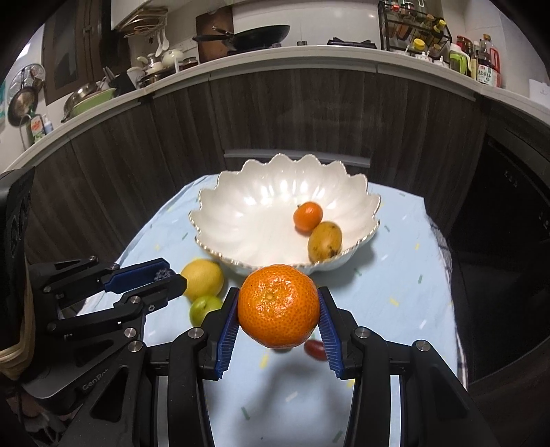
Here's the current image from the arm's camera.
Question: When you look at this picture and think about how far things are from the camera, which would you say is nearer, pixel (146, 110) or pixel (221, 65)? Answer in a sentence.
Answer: Between pixel (146, 110) and pixel (221, 65), the one that comes first in depth is pixel (221, 65).

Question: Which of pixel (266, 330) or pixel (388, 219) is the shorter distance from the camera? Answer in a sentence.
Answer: Out of pixel (266, 330) and pixel (388, 219), closest to the camera is pixel (266, 330).

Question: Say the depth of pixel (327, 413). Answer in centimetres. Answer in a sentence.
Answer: The camera sees pixel (327, 413) at a depth of 15.0 centimeters.

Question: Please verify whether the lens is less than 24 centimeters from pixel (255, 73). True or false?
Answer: False.

